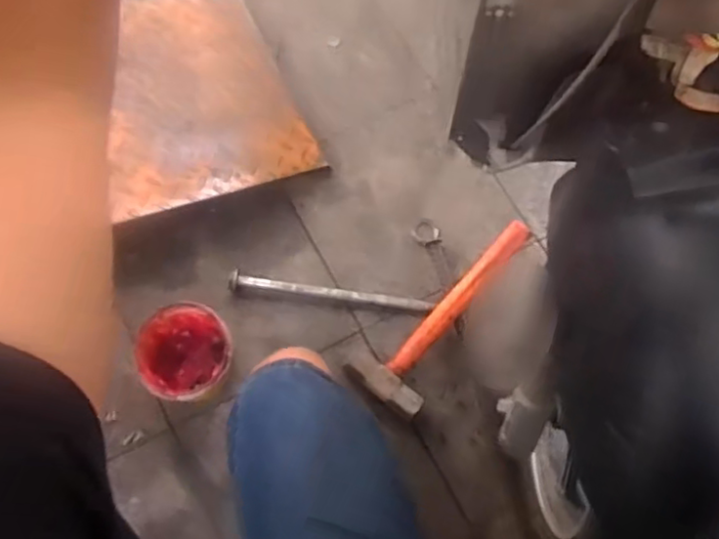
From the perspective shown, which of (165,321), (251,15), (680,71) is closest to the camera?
(680,71)

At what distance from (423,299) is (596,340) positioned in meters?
0.50

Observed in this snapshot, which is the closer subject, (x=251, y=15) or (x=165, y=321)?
(x=165, y=321)

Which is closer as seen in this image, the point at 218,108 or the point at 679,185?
the point at 679,185

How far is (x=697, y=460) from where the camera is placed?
0.43 metres

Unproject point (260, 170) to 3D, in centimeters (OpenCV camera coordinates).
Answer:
(-14.9, -14.7, 98.0)

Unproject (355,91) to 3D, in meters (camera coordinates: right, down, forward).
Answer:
(-0.008, -0.280, 1.049)

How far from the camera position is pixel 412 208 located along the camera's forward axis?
999 mm

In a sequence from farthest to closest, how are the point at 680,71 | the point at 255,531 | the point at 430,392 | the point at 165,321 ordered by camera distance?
1. the point at 430,392
2. the point at 165,321
3. the point at 255,531
4. the point at 680,71

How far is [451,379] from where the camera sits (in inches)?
36.56

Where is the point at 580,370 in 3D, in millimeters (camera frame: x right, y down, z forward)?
(158, 73, 479)

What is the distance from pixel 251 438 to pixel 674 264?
1.470 ft

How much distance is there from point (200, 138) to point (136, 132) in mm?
104

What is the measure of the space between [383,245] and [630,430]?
57.5 cm

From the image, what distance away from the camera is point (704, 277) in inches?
16.93

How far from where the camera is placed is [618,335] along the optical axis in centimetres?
46.0

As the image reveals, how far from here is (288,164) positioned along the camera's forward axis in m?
1.00

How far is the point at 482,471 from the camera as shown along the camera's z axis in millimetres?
931

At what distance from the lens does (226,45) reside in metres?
1.03

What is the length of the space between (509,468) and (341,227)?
41.9 cm

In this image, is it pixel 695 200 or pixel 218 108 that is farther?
pixel 218 108

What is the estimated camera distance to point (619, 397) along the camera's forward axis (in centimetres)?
46.1

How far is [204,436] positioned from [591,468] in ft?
1.83
